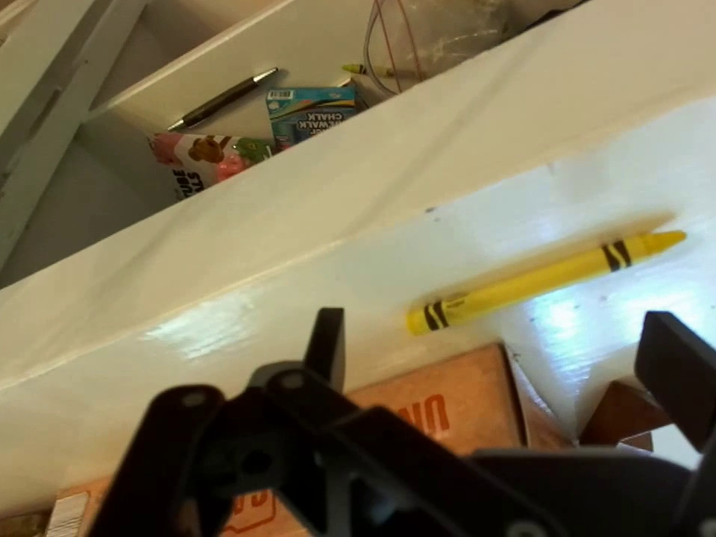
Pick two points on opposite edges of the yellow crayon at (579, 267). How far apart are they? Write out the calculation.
Real size ~ 9.1 cm
Edge pixels: (406, 326), (683, 232)
Size in pixels = sqrt((683 - 406)**2 + (326 - 232)**2) = 293 px
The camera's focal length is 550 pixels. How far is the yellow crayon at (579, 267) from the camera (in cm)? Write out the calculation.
Depth = focal length * real size / size in pixels = 550 * 9.1 / 293 = 17.1 cm
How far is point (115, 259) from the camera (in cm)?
22.3
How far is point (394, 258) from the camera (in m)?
0.169
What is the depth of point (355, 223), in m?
0.166
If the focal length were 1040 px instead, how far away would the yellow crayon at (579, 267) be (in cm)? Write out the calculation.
Depth = focal length * real size / size in pixels = 1040 * 9.1 / 293 = 32.3 cm
